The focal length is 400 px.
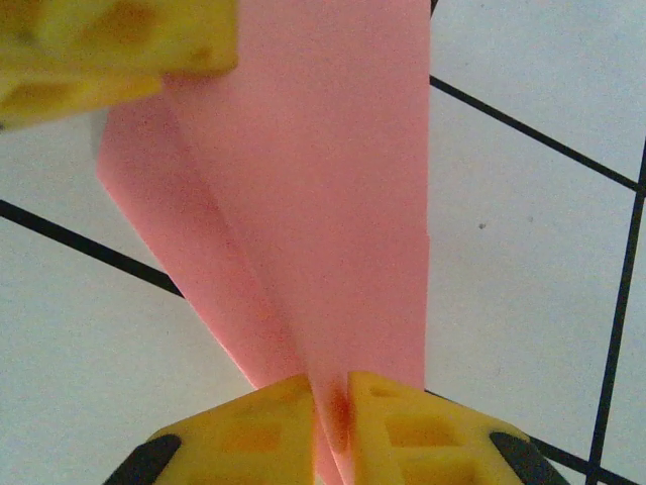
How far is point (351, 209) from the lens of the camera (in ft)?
0.379

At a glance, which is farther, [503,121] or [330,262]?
[503,121]

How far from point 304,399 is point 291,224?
0.052m

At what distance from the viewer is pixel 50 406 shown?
0.095 metres

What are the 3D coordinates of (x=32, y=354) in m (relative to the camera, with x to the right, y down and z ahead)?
(-0.071, 0.026, 0.097)

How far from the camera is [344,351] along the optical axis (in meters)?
0.104

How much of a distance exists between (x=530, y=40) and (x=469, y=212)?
0.263 ft

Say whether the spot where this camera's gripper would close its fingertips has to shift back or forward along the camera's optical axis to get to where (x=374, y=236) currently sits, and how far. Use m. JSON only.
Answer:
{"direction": "forward", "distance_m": 0.022}

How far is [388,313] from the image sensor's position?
110mm

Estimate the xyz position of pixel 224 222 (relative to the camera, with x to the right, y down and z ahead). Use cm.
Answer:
(-2.7, -0.7, 11.1)

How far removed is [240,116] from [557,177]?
0.111 m

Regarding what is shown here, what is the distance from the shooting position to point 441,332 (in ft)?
0.389

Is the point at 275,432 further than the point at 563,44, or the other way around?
the point at 563,44

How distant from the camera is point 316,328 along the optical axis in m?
0.106

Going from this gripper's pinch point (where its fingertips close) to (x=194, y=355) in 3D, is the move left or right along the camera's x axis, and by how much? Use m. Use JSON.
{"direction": "left", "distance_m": 0.036}

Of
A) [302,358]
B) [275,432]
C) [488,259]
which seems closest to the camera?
[275,432]

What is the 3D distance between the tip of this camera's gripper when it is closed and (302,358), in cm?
1.5

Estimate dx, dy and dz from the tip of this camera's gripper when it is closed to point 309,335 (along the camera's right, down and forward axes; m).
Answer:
(-0.006, -0.011, 0.012)

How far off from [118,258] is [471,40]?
0.468 ft

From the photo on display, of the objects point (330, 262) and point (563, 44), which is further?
point (563, 44)

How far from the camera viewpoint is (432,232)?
126 millimetres

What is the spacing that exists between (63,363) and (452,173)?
0.125 meters

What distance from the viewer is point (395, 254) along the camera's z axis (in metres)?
0.116

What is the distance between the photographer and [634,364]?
0.422 feet

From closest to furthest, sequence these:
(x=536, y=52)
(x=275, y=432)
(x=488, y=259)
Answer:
(x=275, y=432), (x=488, y=259), (x=536, y=52)

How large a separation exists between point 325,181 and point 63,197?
0.072 m

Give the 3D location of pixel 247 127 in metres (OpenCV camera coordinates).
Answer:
(-0.023, -0.036, 0.120)
